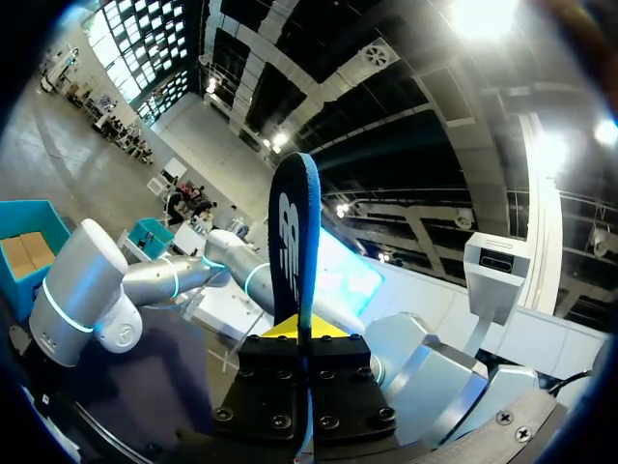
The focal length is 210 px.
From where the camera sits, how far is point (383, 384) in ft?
1.295

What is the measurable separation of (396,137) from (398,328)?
5.011 m

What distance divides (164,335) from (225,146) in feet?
25.902

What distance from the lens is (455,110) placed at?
2.689m

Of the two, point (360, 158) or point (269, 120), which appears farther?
point (269, 120)

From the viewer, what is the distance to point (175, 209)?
376.5cm

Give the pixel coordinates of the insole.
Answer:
(295, 232)

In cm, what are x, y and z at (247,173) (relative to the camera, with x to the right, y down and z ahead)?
(-228.9, -244.6, 738.6)

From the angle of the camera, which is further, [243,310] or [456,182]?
[456,182]

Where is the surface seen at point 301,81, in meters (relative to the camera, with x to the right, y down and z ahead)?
(-0.141, -4.111, 4.272)

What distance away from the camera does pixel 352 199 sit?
7096 millimetres

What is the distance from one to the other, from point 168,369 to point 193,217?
376.9cm

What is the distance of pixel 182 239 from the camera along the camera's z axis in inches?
132.61

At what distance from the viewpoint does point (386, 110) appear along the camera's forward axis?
384.6cm

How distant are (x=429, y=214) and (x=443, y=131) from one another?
263.8 cm

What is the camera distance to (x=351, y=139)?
17.223 feet

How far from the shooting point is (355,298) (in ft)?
6.369

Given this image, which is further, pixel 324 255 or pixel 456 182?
pixel 456 182
